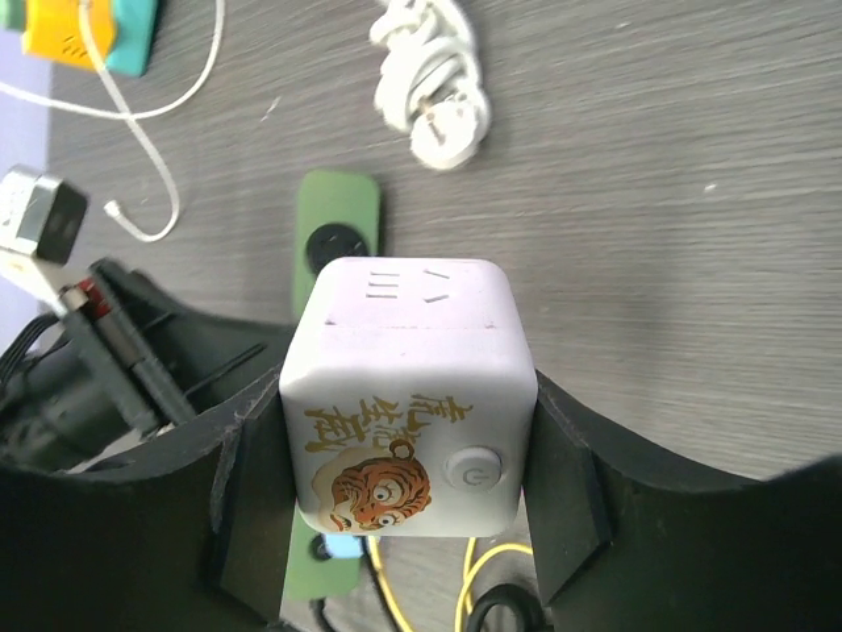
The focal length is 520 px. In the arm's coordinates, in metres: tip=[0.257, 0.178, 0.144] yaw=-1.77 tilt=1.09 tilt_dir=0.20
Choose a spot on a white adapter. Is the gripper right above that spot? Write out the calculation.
White adapter: at (411, 385)
Going straight down, the gripper lands at: (572, 370)
Offset right in the image ≈ 0.025 m (measured parallel to the ground, though from here the point appears left of the landing spot)
Offset up in the image ≈ 0.000 m
Image right, in the arm's axes = (cos(yaw), sin(yaw)) = (cos(-1.77), sin(-1.77)) = (-0.198, -0.980)
Image up, in the arm's axes = (-sin(yaw), cos(yaw)) = (0.980, -0.198)
Move = offset right × image right + offset up × image up = 0.025 × (-0.198, -0.980) + 0.000 × (0.980, -0.198) = (-0.005, -0.025) m
Goal = tip + move = (0.257, 0.178) + (-0.005, -0.025) = (0.252, 0.153) m
Length of the move = √((-0.005)² + (-0.025)²) = 0.025 m
Lined up (within 0.02 m)? 0.025 ≥ 0.02, so no
